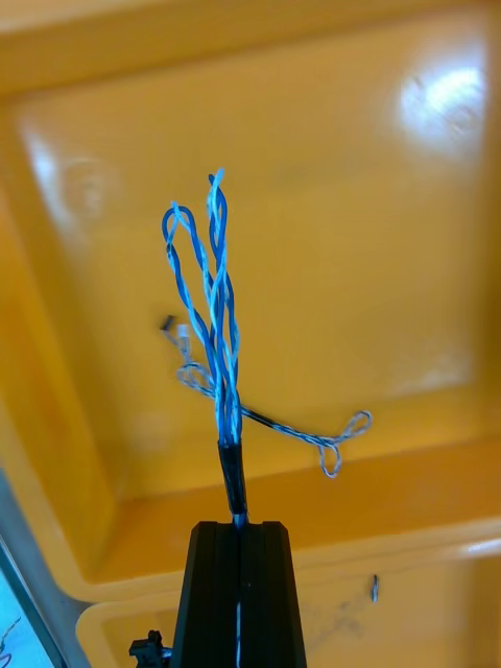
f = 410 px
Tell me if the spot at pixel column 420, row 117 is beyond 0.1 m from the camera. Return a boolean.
True
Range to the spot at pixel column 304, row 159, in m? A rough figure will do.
0.23 m.
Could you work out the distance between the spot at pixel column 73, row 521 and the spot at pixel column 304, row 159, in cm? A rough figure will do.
25 cm.
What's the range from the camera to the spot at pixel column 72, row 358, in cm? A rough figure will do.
26 cm.
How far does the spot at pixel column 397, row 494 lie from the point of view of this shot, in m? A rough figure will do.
0.27 m.
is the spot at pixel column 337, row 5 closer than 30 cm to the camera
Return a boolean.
True
